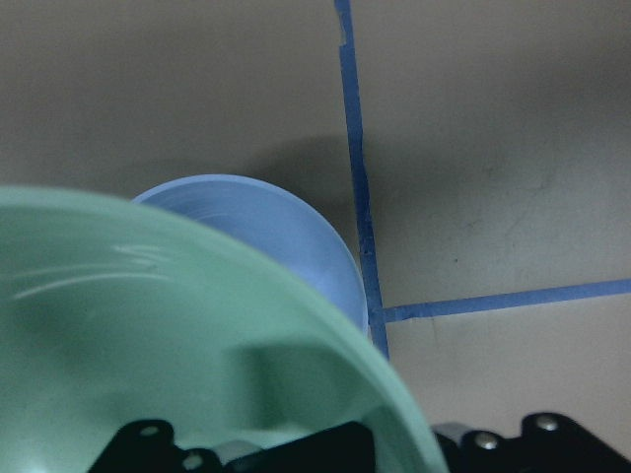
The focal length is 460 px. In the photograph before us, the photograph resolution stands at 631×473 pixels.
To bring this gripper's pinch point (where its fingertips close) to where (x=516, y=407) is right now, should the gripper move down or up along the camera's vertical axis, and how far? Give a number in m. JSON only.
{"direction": "down", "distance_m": 0.061}

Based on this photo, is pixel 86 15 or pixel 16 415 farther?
pixel 86 15

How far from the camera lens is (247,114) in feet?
0.95

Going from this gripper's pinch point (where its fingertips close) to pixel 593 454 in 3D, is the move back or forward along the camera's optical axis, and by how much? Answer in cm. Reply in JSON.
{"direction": "back", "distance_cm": 5.9}

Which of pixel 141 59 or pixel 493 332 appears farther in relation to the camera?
pixel 493 332

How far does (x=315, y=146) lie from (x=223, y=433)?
0.18 m

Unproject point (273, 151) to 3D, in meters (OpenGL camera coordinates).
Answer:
(-0.029, 0.056, -0.293)

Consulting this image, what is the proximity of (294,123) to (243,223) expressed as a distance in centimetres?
7.4

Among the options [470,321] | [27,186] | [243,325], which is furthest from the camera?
[470,321]

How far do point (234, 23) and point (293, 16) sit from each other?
37 mm

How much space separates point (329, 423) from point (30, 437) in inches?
4.37

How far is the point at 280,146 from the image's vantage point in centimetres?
29.3

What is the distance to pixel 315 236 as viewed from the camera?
247 millimetres

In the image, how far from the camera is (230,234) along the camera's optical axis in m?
0.28

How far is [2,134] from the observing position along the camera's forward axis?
0.29 meters

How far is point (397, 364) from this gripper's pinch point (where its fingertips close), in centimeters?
16.1

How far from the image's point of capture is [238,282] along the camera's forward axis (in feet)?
0.53

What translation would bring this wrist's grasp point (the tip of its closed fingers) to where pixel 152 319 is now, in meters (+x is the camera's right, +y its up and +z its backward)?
(-0.073, 0.027, -0.008)

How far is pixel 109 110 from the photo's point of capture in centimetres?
28.7

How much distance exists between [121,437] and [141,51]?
0.25 metres

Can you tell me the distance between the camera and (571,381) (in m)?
0.32

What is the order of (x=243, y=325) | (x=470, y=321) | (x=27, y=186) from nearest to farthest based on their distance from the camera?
1. (x=243, y=325)
2. (x=27, y=186)
3. (x=470, y=321)

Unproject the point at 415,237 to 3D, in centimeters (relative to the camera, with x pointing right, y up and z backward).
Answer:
(6.5, 0.0, -30.3)

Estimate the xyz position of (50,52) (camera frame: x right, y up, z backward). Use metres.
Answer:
(-0.165, 0.115, -0.282)

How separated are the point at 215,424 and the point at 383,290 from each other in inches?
6.29

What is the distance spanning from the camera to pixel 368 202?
0.30 meters

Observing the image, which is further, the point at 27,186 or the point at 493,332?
the point at 493,332
